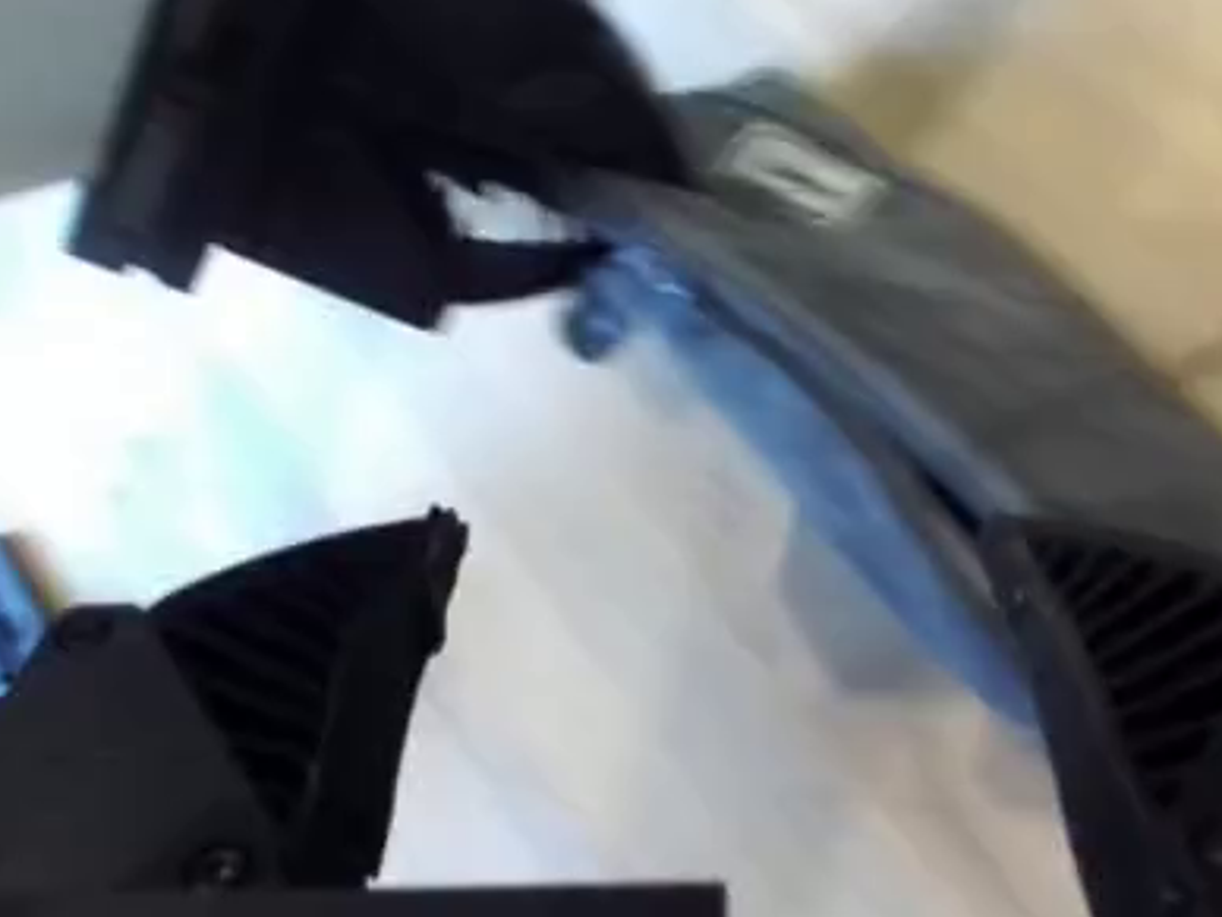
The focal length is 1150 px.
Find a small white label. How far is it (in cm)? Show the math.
Pixel: (773, 155)
Edge pixels: (731, 139), (868, 210)
Size in the image = sqrt((868 - 731)^2 + (210 - 139)^2) = 154 px
Physical size: about 4.1 cm
Depth = focal length * physical size / size in the image = 1150 * 4.1 / 154 = 30.6 cm
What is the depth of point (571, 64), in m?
0.244
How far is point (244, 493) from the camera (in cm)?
45.1
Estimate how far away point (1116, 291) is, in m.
0.309
